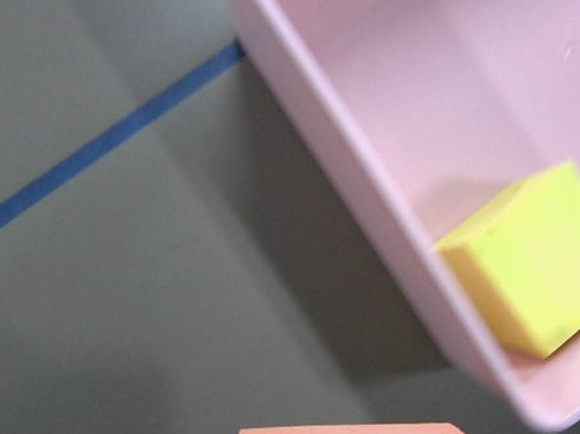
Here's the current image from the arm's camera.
**camera to the surface at (346, 228) distance pls
Use a full sentence.**
In camera coordinates, the surface at (346, 228) has a depth of 32 centimetres.

**camera to the surface at (69, 354) distance pls
Use a full sentence.**
In camera coordinates, the surface at (69, 354) has a depth of 30 centimetres.

**camera to the surface at (334, 142) distance pls
Use a full sentence.**
In camera coordinates, the surface at (334, 142) has a depth of 25 centimetres.

